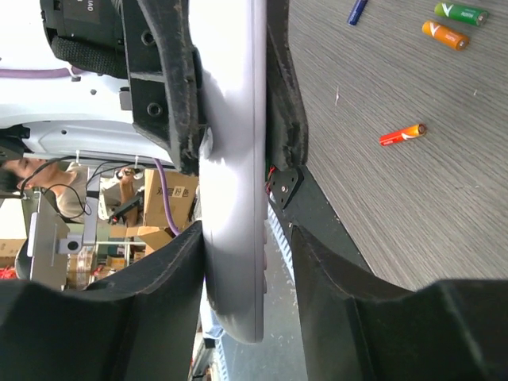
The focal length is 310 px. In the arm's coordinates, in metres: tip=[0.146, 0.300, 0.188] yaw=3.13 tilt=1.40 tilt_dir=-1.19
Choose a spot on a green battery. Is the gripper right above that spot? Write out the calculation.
Green battery: pixel (464, 13)
Going straight down, the gripper lands at: (475, 243)
Error right in the image ≈ 0.032 m (measured in the arm's xy plane; from this camera angle, the point appears left of the landing spot)
Error up in the image ≈ 0.164 m
Image right, in the arm's axes = (cos(yaw), sin(yaw)) = (cos(3.13), sin(3.13)) = (-1.000, 0.012)
Image up, in the arm's axes = (-sin(yaw), cos(yaw)) = (-0.012, -1.000)
Move = error right · image right + error up · image up = 0.032 · (-1.000, 0.012) + 0.164 · (-0.012, -1.000) = (-0.034, -0.164) m
Target = tip + move = (0.146, 0.300) + (-0.034, -0.164) = (0.112, 0.136) m
Distance to move = √((-0.034)² + (-0.164)²) = 0.167 m
Lined up (within 0.02 m)? 0.167 ≥ 0.02, so no
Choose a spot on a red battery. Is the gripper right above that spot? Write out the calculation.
Red battery: pixel (415, 131)
Going straight down, the gripper lands at: (475, 243)
Error right in the image ≈ -0.024 m
Error up in the image ≈ 0.095 m
Image right, in the arm's axes = (cos(yaw), sin(yaw)) = (cos(3.13), sin(3.13)) = (-1.000, 0.012)
Image up, in the arm's axes = (-sin(yaw), cos(yaw)) = (-0.012, -1.000)
Move = error right · image right + error up · image up = -0.024 · (-1.000, 0.012) + 0.095 · (-0.012, -1.000) = (0.023, -0.095) m
Target = tip + move = (0.146, 0.300) + (0.023, -0.095) = (0.169, 0.205) m
Distance to move = √(0.023² + (-0.095)²) = 0.098 m
Lined up (within 0.02 m)? 0.098 ≥ 0.02, so no
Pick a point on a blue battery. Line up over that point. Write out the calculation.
Blue battery: pixel (355, 13)
Going straight down, the gripper lands at: (475, 243)
Error right in the image ≈ -0.072 m
Error up in the image ≈ 0.258 m
Image right, in the arm's axes = (cos(yaw), sin(yaw)) = (cos(3.13), sin(3.13)) = (-1.000, 0.012)
Image up, in the arm's axes = (-sin(yaw), cos(yaw)) = (-0.012, -1.000)
Move = error right · image right + error up · image up = -0.072 · (-1.000, 0.012) + 0.258 · (-0.012, -1.000) = (0.069, -0.259) m
Target = tip + move = (0.146, 0.300) + (0.069, -0.259) = (0.215, 0.041) m
Distance to move = √(0.069² + (-0.259)²) = 0.268 m
Lined up before the move (within 0.02 m)? 0.268 ≥ 0.02, so no
